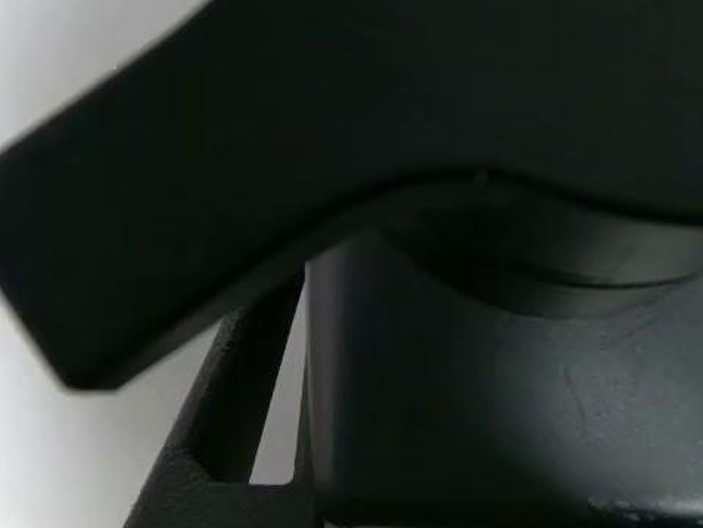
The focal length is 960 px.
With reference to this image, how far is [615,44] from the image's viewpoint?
44 mm

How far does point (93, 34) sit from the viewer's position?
0.691ft

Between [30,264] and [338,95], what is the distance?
0.058ft

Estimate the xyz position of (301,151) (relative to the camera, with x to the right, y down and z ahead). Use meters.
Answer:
(-0.002, -0.006, 0.047)

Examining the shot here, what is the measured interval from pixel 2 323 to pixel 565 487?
157mm

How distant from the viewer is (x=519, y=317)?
72 mm

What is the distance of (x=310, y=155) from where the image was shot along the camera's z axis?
0.153 ft

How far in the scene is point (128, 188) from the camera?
0.048m

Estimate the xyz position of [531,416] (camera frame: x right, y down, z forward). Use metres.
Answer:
(0.014, 0.011, 0.072)

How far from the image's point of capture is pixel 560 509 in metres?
0.071

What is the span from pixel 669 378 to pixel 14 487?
159 mm

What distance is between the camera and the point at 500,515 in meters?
0.072

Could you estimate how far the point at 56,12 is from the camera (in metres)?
0.212

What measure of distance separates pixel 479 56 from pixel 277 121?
0.010 meters

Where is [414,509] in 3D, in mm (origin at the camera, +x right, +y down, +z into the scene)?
(5, 18, 72)

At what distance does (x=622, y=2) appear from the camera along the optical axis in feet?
0.146

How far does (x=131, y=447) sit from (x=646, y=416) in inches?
5.69
